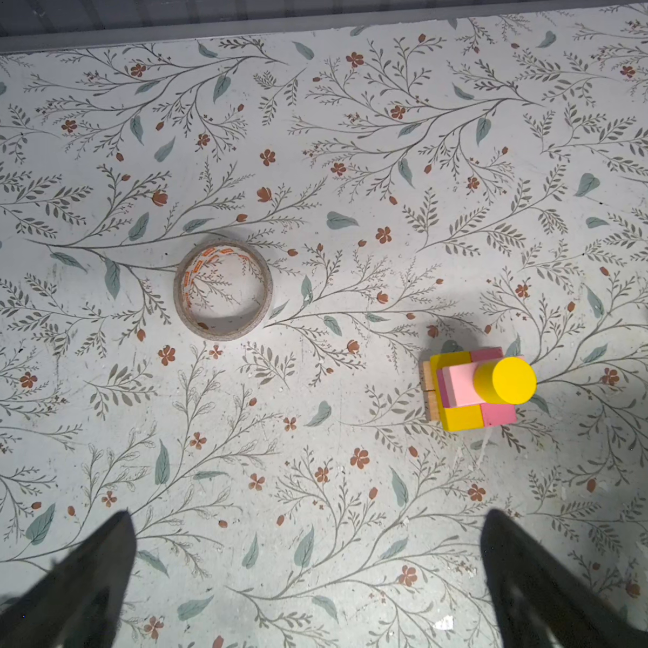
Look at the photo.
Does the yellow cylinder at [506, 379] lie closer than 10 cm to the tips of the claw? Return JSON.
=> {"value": false}
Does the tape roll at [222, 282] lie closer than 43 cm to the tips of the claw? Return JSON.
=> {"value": true}
